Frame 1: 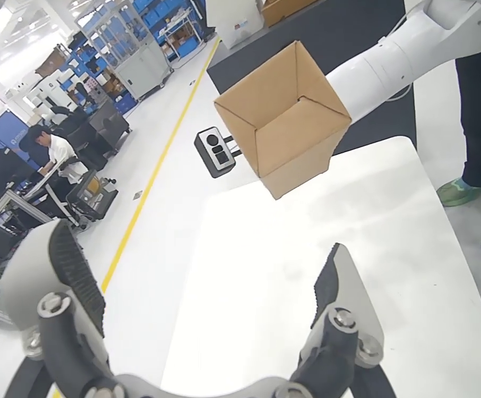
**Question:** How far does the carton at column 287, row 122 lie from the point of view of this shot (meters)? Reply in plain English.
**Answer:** Estimated at 0.23 m.

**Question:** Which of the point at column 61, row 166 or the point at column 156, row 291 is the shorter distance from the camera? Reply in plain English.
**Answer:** That would be the point at column 156, row 291.

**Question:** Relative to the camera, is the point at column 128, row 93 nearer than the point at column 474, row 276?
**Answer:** no

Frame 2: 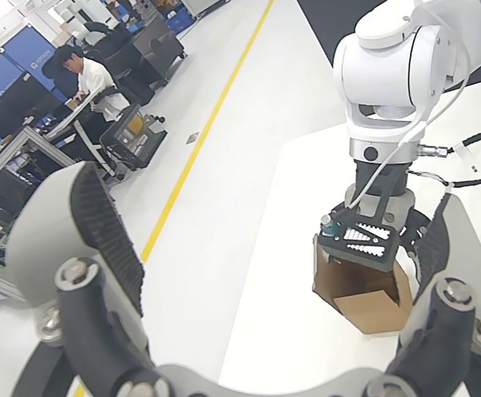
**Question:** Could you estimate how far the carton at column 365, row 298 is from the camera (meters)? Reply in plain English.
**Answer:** Close to 0.41 m.

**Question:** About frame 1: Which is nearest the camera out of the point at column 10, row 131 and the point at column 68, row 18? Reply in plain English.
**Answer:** The point at column 10, row 131, I think.

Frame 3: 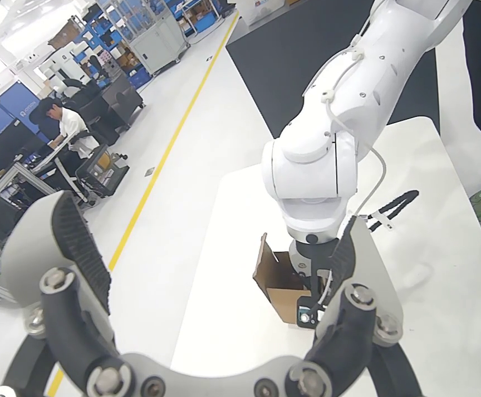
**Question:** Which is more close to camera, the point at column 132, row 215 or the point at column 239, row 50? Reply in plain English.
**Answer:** The nearer one is the point at column 239, row 50.

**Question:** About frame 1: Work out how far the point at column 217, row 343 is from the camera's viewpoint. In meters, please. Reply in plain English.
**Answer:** That's 0.52 m.

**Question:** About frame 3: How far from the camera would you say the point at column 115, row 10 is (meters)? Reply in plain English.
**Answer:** Depth: 5.15 m.

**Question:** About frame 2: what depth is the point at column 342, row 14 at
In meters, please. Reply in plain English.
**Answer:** Somewhere near 1.12 m.

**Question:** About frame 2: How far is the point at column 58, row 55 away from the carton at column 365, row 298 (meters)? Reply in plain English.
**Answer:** ~3.64 m

